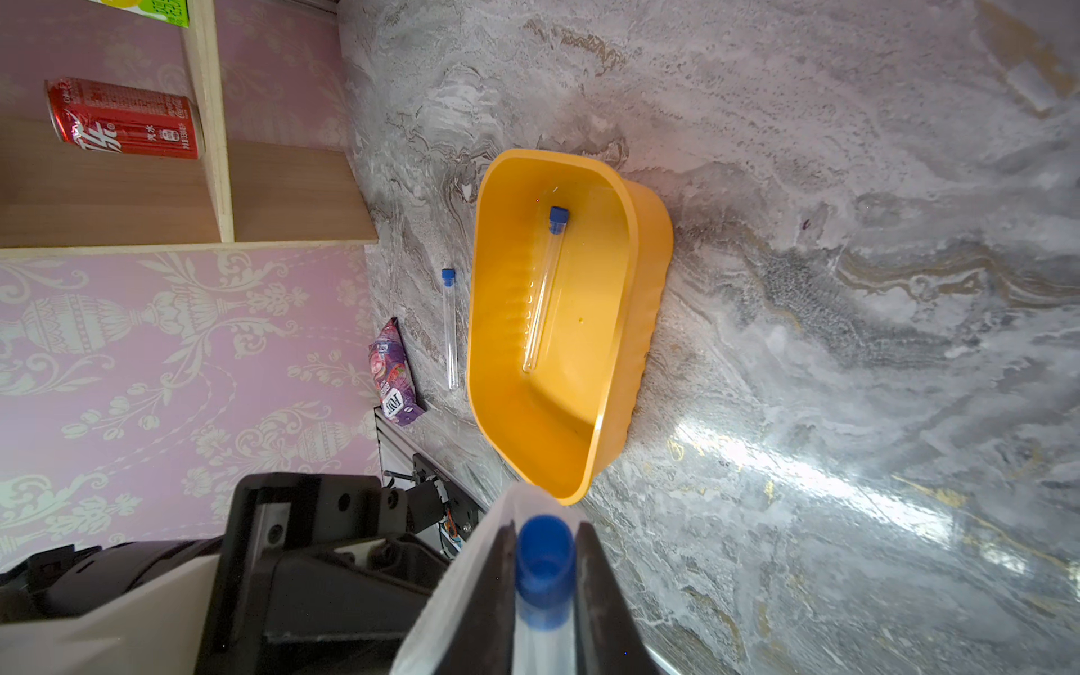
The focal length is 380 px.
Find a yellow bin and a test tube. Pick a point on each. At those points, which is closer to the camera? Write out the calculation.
Yellow bin: pixel (553, 415), depth ≈ 38.0 cm
Test tube: pixel (560, 216), depth ≈ 32.1 cm
Compare the depths: 32.1 < 38.0
Closer: test tube
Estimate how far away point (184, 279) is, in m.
0.606
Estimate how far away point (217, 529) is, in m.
0.696
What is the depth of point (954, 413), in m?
0.176
